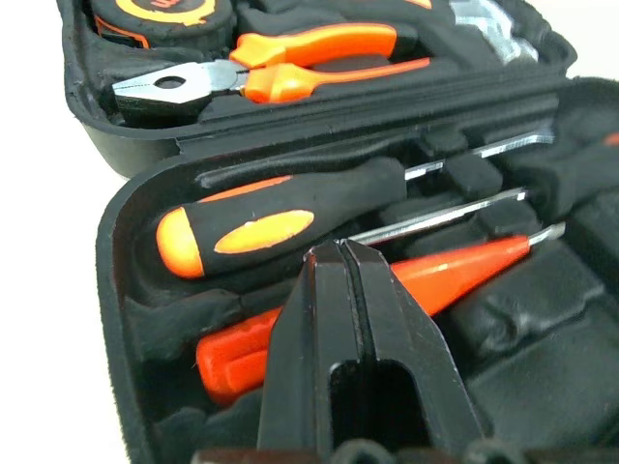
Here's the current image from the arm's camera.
camera-nearest of the point at (122, 23) and the small orange screwdriver at (462, 271) ... The small orange screwdriver at (462, 271)
3D dist the small orange screwdriver at (462, 271) to the point at (122, 23) ... 6 inches
the point at (608, 311) range from camera ... 5 inches
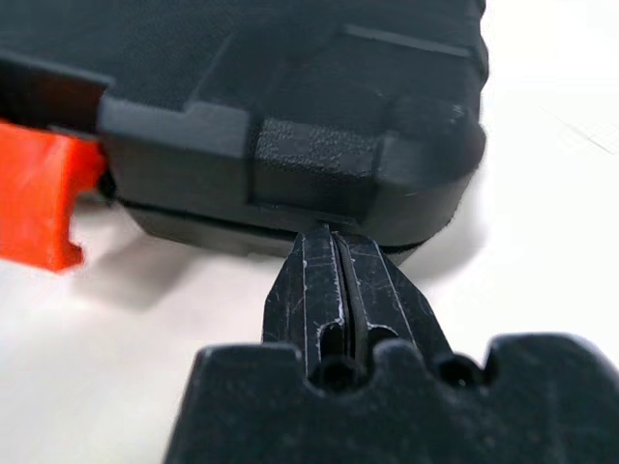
camera-nearest of the point at (266, 352) and the latch at (40, 198) ... The point at (266, 352)
3D dist the point at (164, 66) to the latch at (40, 198) ... 2 inches
the point at (166, 34) range from camera ... 4 inches
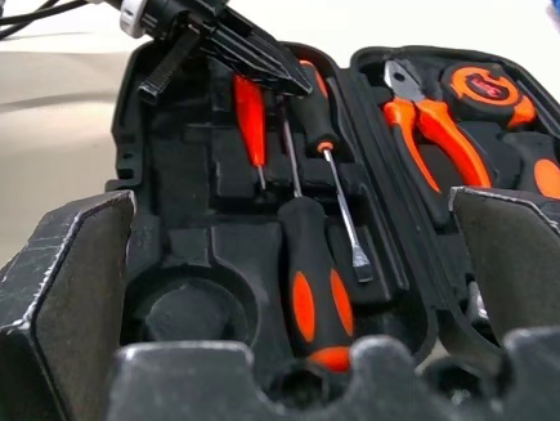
camera-nearest of the point at (289, 119) and the point at (398, 326) ... The point at (398, 326)
3D dist the small all-orange screwdriver at (250, 122) to the point at (364, 76) ... 4 inches
the small all-orange screwdriver at (250, 122) range from camera ... 11 inches
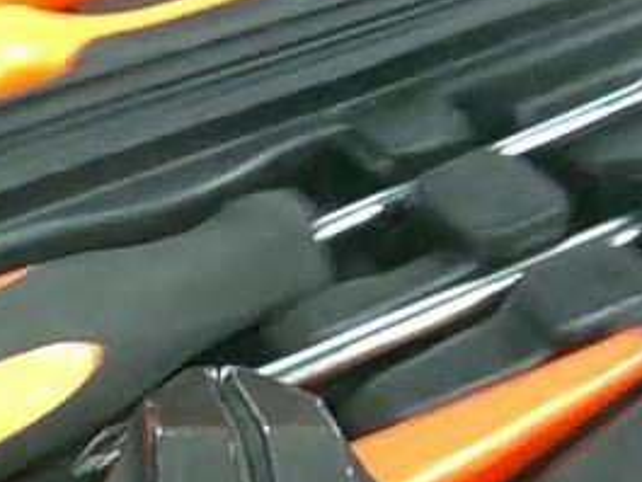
camera-nearest of the point at (459, 8) and the small orange screwdriver at (468, 446) ... The small orange screwdriver at (468, 446)
3D dist the point at (376, 313) to the small orange screwdriver at (468, 446) ... 1 inch
the point at (357, 134) range from camera ... 6 inches
